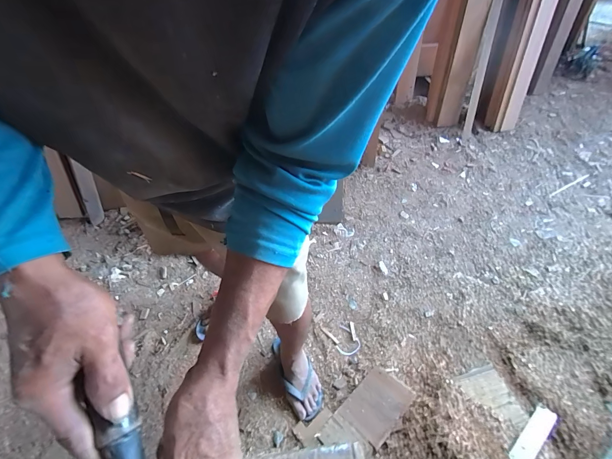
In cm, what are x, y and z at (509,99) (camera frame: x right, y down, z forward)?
(114.2, -72.7, 164.6)

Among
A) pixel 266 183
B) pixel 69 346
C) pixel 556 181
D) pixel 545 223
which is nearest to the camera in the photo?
pixel 69 346

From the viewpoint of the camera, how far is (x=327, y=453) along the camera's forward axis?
297 millimetres

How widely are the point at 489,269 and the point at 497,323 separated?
0.24 meters

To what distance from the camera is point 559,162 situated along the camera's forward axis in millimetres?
1594

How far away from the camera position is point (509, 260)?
47.79 inches

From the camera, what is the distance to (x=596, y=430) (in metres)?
0.78

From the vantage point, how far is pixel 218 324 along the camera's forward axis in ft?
0.94

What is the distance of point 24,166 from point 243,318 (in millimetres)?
221

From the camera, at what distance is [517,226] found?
134.3 cm

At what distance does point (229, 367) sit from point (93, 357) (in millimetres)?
108

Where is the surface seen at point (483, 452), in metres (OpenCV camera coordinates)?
(0.454, 0.571, 0.739)

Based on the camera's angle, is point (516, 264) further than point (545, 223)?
No

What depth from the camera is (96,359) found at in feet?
0.72

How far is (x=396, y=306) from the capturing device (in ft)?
3.57

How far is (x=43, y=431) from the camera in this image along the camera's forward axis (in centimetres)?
85.8

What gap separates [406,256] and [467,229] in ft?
1.13

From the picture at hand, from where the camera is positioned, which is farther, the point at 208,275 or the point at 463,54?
the point at 463,54

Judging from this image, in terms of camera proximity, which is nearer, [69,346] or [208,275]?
[69,346]

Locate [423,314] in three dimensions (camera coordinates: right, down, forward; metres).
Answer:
(0.428, 0.310, 1.063)

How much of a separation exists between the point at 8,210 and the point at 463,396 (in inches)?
42.59

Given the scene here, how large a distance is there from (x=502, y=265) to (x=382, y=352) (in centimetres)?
64.6

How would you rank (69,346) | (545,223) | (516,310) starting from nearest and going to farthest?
1. (69,346)
2. (516,310)
3. (545,223)
